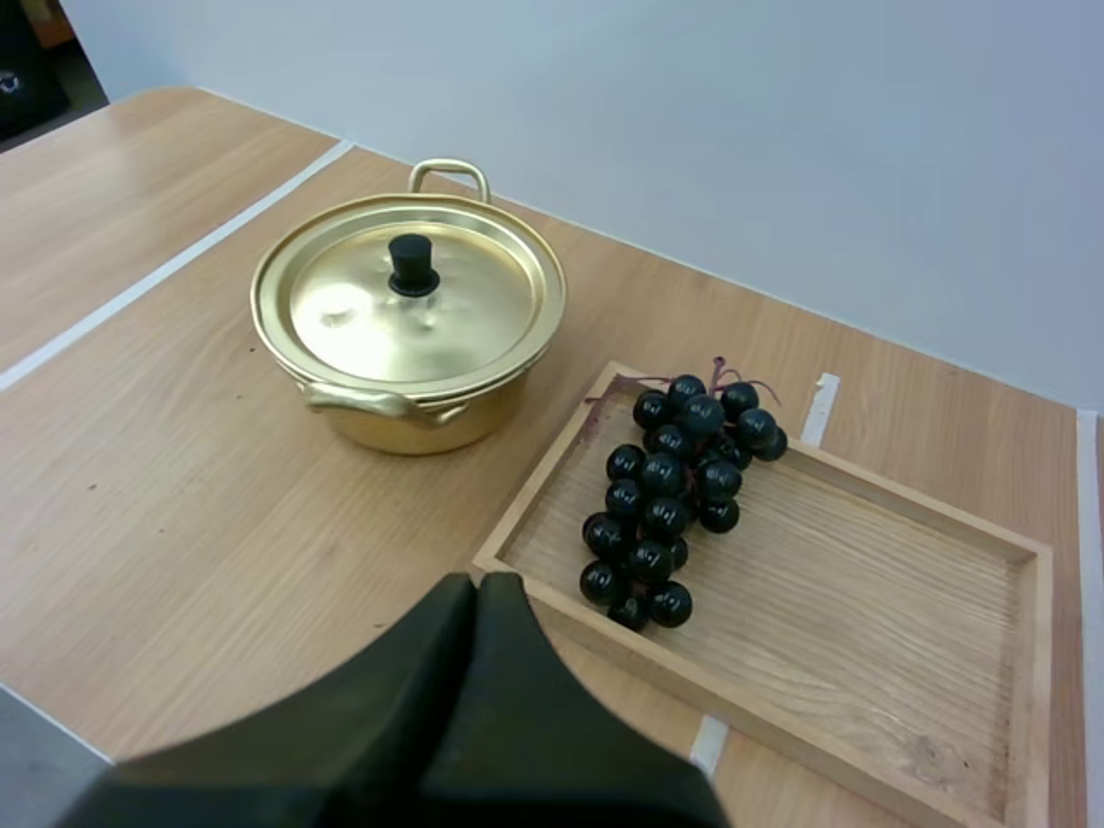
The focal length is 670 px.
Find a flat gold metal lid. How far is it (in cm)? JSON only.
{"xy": [347, 311], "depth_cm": 35.4}
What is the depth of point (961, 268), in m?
0.427
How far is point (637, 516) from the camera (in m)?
0.319
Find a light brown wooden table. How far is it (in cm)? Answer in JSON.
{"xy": [175, 485], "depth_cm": 36.3}
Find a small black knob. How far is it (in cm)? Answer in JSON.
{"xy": [411, 263], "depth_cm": 34.8}
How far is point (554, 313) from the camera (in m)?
0.366
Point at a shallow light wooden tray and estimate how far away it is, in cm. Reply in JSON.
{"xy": [863, 589], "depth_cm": 34.6}
